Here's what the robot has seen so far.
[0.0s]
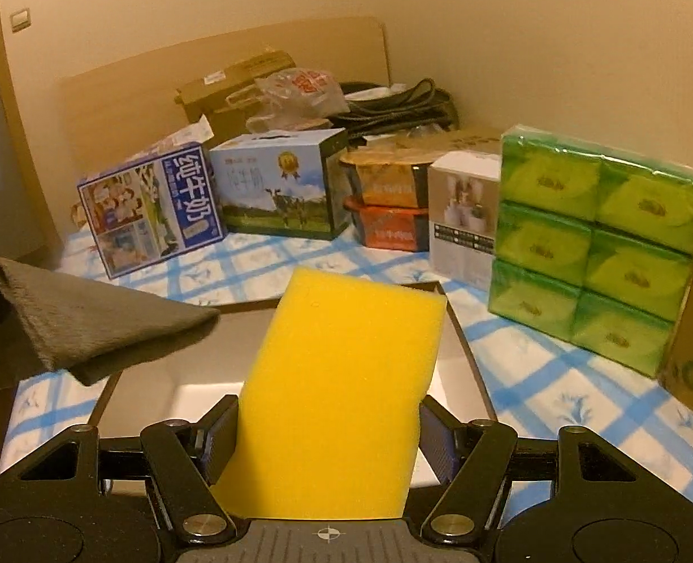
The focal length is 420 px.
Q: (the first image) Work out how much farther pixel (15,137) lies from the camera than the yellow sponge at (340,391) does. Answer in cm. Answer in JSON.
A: {"result_cm": 108.5}
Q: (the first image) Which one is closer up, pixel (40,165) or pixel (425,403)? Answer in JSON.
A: {"result": "pixel (425,403)"}
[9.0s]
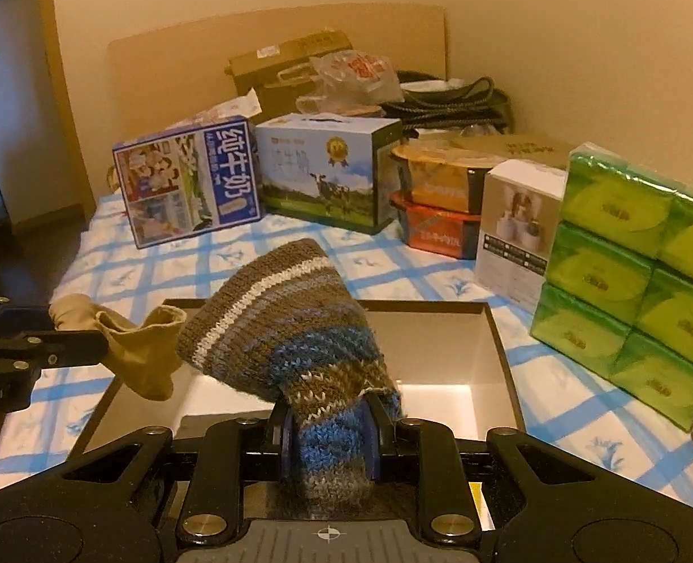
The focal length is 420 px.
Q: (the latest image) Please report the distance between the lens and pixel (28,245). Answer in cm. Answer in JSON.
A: {"result_cm": 226.2}
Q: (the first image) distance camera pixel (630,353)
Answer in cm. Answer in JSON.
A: {"result_cm": 43.0}
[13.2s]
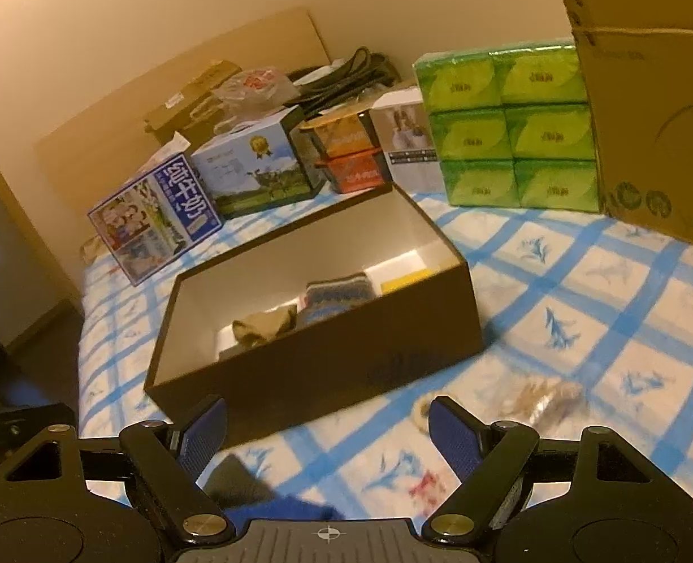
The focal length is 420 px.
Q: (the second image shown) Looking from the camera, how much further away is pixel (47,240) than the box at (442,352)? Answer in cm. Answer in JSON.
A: {"result_cm": 182.9}
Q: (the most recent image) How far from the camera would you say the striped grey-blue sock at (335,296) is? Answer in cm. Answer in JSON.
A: {"result_cm": 54.8}
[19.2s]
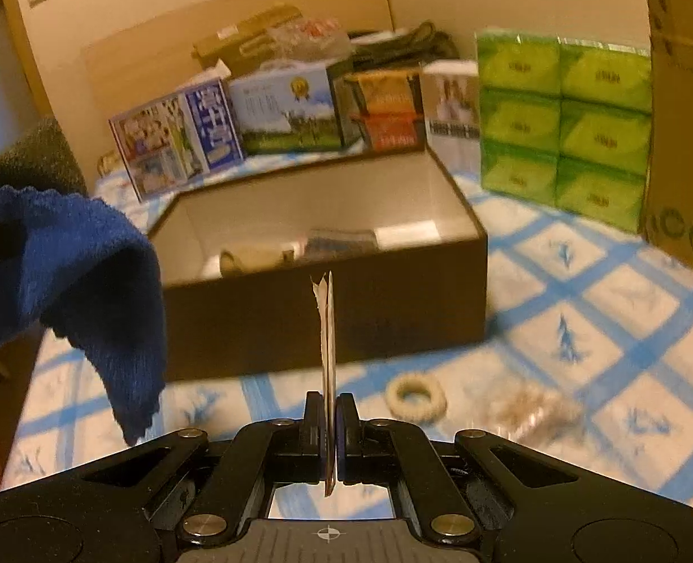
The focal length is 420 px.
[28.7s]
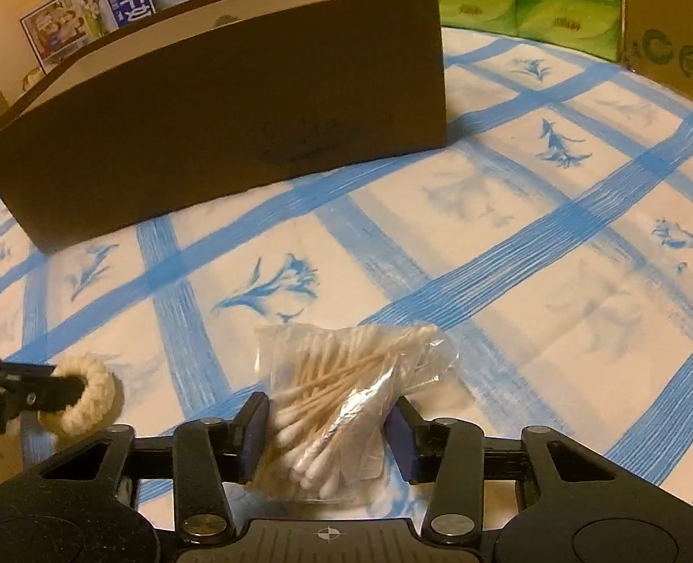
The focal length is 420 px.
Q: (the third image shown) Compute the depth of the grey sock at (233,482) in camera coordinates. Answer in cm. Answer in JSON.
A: {"result_cm": 33.4}
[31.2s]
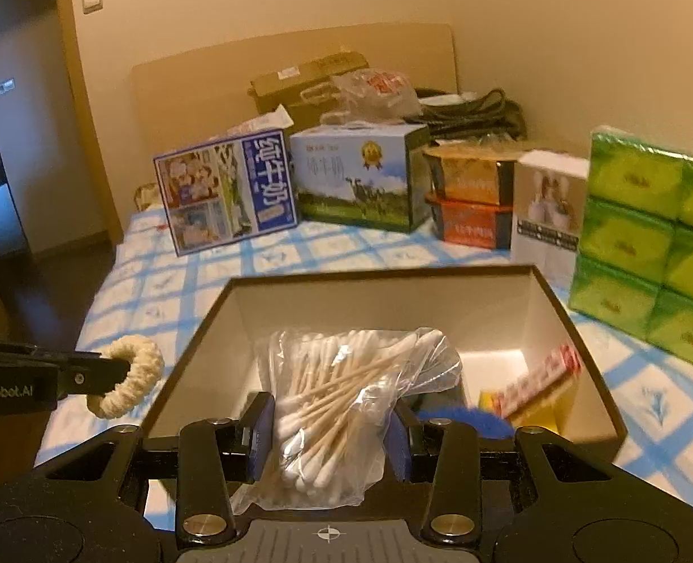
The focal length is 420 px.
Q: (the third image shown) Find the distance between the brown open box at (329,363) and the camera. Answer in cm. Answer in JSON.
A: {"result_cm": 39.5}
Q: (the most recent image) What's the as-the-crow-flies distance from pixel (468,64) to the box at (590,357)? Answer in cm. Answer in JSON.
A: {"result_cm": 162.9}
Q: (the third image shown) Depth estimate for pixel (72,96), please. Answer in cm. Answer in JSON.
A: {"result_cm": 134.6}
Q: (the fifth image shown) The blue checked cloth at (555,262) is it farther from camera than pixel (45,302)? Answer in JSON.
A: {"result": false}
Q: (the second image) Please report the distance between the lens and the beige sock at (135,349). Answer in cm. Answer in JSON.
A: {"result_cm": 22.5}
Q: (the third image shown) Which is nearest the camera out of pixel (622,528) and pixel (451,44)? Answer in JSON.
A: {"result": "pixel (622,528)"}
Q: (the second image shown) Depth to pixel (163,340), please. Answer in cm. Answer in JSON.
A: {"result_cm": 23.7}
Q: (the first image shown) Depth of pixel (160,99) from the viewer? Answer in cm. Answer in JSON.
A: {"result_cm": 134.2}
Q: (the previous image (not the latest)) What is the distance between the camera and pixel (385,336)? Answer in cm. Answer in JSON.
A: {"result_cm": 14.5}
